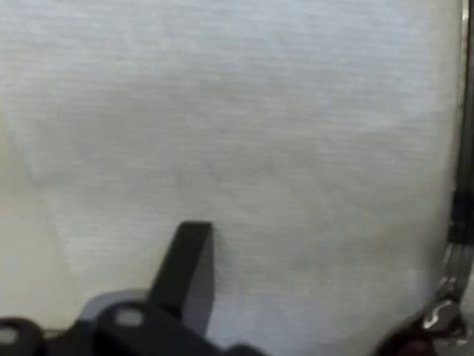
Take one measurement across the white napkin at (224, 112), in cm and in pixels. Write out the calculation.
Physical span ~ 9.4 cm
Edge pixels: (3, 112), (454, 112)
Apparent span = 454 - 3 = 451 px
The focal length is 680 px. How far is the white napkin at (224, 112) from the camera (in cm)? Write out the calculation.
Distance = focal length * physical span / apparent span = 680 * 9.4 / 451 = 14.2 cm
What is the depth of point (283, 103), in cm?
14.2
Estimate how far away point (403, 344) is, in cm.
15.6
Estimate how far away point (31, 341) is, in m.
0.105
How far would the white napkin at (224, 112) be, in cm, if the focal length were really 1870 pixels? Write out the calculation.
Distance = focal length * physical span / apparent span = 1870 * 9.4 / 451 = 39.0 cm
